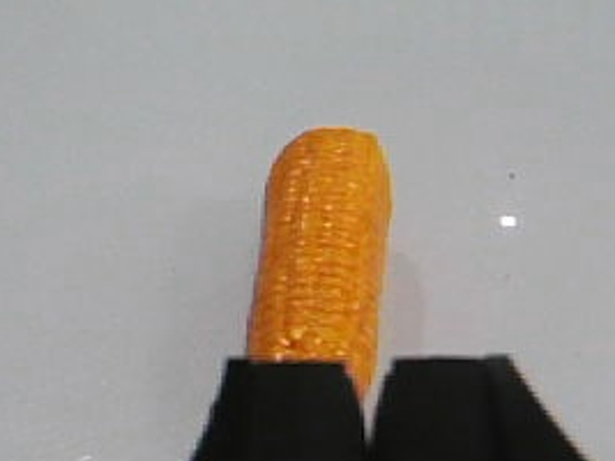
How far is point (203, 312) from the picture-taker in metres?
0.390

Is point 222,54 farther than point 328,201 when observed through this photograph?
Yes

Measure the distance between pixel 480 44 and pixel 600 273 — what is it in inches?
7.17

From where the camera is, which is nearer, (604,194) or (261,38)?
(604,194)

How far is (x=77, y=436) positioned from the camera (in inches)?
13.68

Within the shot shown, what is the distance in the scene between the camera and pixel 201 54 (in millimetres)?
550

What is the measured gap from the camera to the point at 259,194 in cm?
44.6

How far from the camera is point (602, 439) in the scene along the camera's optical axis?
0.332 meters

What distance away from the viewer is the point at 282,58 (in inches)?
21.25

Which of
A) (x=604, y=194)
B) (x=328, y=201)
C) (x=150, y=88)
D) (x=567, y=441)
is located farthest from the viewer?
(x=150, y=88)

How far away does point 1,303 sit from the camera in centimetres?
40.1

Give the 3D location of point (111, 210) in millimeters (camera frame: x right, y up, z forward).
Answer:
(-75, 8, 442)

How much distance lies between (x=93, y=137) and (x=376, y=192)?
0.538ft

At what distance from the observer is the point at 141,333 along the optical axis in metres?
0.383

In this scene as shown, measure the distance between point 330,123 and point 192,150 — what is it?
0.061 m

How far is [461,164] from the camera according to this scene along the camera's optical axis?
454mm

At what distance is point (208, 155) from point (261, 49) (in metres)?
0.099

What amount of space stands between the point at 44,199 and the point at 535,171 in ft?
0.637

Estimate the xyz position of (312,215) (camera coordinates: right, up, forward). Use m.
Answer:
(0.001, 0.005, 0.355)

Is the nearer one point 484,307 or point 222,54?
point 484,307

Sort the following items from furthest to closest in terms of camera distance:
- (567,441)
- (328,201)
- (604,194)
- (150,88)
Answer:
1. (150,88)
2. (604,194)
3. (328,201)
4. (567,441)

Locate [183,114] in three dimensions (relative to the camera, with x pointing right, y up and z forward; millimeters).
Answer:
(-55, 52, 502)

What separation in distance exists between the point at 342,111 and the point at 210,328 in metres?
0.148
